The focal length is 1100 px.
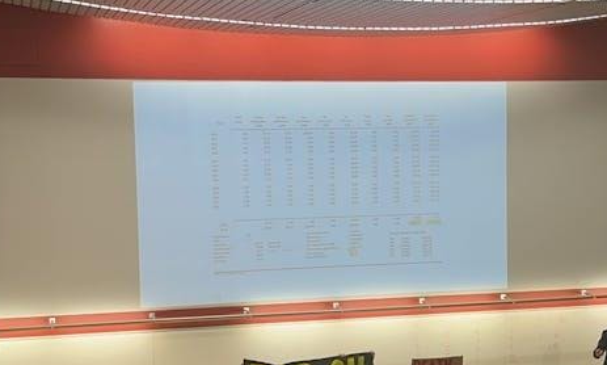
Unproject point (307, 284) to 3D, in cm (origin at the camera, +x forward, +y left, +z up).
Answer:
(1218, -4, -113)

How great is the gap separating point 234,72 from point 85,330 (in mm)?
3138

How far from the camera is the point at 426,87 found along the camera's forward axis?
41.1 ft

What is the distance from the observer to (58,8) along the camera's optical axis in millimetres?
10907

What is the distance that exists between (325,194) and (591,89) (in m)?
3.48

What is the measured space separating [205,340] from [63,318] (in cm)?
148

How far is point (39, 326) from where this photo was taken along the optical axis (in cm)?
1146

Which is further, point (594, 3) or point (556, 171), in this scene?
point (556, 171)

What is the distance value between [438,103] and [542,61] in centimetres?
138

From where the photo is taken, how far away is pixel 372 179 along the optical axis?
12.3 metres

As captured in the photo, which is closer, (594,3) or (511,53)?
(594,3)

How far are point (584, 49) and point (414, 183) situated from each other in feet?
8.65

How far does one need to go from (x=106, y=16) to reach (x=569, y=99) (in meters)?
5.34

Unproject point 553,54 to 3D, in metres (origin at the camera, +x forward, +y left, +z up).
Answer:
(12.83, -2.94, 1.51)

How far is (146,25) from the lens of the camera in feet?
38.9

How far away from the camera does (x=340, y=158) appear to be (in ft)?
40.2

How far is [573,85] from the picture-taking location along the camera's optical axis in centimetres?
1284

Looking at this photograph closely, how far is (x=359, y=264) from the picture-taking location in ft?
40.4

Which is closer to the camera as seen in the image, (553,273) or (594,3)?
(594,3)

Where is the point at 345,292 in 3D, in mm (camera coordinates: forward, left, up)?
(12277, -469, -1226)

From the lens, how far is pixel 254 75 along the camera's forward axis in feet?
39.7
